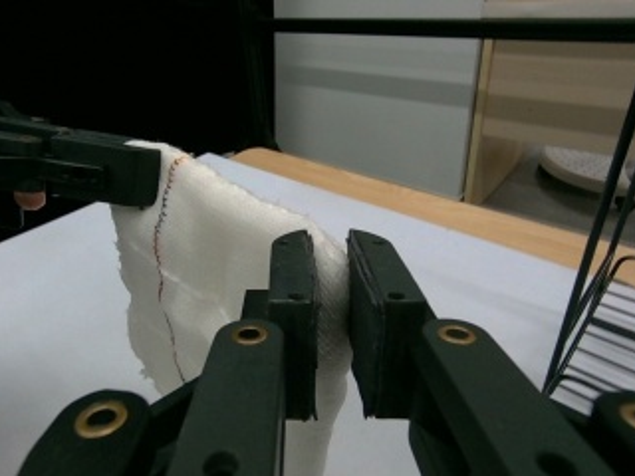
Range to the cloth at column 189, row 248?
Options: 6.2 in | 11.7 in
6.2 in
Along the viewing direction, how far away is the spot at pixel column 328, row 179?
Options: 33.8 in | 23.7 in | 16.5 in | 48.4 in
23.7 in
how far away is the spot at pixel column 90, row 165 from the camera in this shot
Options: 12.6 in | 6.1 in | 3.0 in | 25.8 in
6.1 in
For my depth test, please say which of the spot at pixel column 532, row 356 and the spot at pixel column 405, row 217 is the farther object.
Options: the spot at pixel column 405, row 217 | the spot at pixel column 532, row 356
the spot at pixel column 405, row 217
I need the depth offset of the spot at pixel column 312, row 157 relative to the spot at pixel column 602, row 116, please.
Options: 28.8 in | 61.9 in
28.8 in
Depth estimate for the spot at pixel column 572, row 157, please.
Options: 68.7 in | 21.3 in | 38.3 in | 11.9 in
68.7 in
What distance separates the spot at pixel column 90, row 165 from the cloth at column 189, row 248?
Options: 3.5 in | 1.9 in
1.9 in
